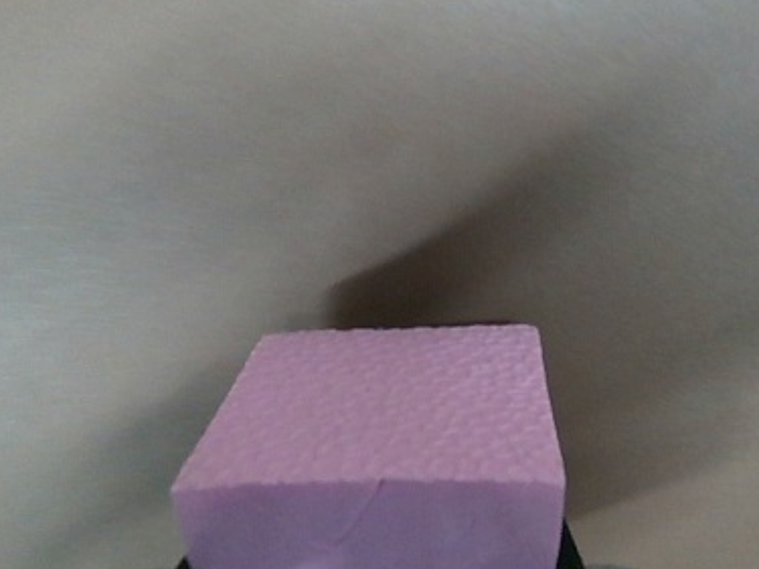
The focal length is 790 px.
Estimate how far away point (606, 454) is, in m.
0.19
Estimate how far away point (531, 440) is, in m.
0.13
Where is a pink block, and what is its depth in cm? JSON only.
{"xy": [369, 489], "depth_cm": 11.8}
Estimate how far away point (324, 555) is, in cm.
12.2
